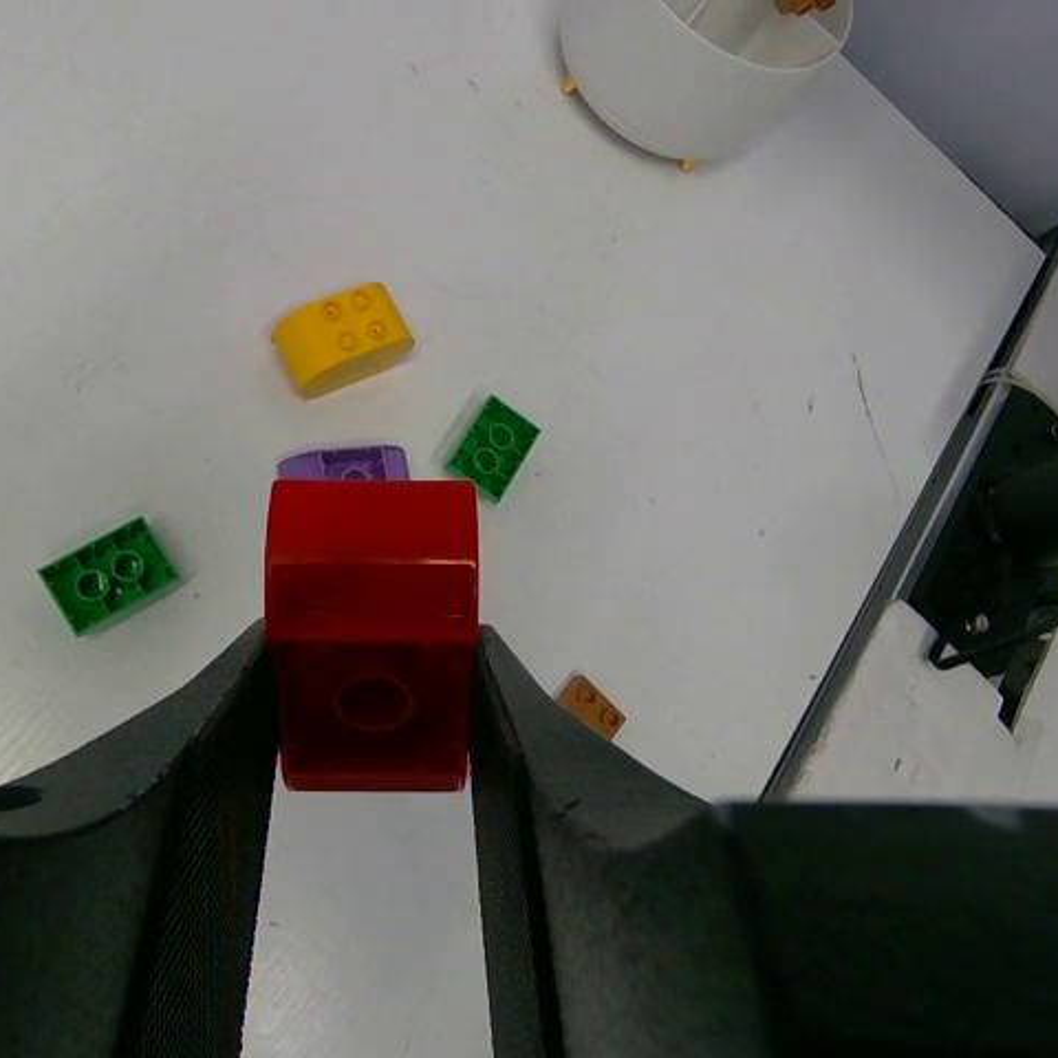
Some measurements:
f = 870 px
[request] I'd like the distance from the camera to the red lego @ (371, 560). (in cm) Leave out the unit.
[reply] 12.2
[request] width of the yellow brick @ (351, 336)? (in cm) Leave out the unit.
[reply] 4.2
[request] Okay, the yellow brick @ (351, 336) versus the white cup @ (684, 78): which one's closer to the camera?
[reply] yellow brick
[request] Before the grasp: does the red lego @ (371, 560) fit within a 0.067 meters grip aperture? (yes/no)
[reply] yes
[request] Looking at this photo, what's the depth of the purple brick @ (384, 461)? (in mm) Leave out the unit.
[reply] 403
